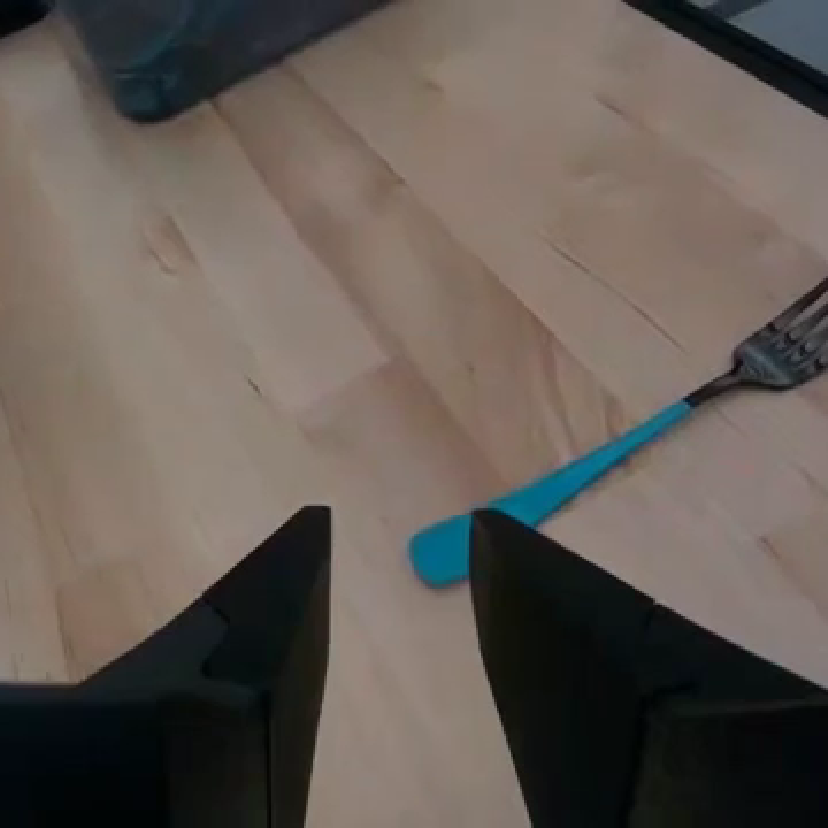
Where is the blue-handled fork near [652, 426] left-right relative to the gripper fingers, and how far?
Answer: 3 inches right.
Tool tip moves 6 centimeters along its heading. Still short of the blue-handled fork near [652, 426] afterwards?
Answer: Yes.
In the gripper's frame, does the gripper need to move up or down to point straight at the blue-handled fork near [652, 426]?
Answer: Down.
